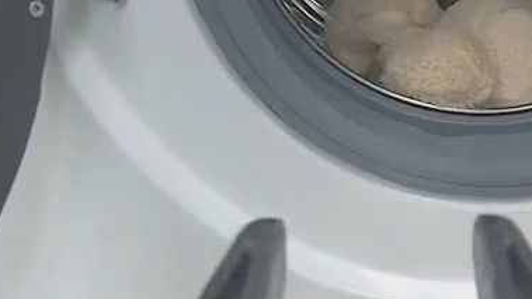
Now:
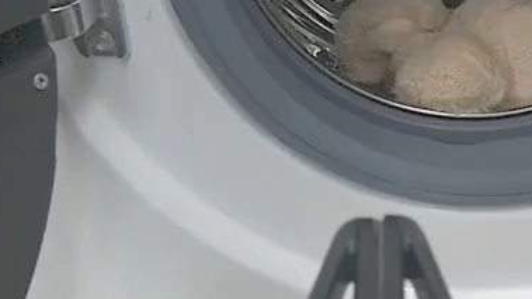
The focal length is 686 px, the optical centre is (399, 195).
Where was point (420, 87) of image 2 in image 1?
[409, 76]
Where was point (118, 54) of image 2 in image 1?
out of view
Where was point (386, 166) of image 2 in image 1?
[374, 147]
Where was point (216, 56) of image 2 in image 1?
[215, 13]
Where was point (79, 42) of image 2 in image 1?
out of view
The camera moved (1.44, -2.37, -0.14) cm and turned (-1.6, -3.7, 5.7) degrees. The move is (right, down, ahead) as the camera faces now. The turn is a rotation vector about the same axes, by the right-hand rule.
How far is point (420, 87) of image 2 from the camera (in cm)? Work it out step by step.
Same point in image 1: (409, 76)
Lens distortion: small
Corrected for the turn = (409, 76) rotated by (1.6, 3.7, -5.7) degrees = (441, 53)
Disparity in y = 53 - 87 = -34 px
Pixels from centre = 53 - 195 = -142 px
Depth = (focal length * move down - pixels from centre * move ahead) / disparity = (686 * (-2.37) - (-142) * (-0.14)) / (-34) = (-1625.82 - 19.88) / (-34) = -1645.7 / (-34) = 48.4 cm
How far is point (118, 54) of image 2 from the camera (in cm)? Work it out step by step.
Same point in image 1: out of view, so can't triangulate
Depth by eye ~ 36.9 cm
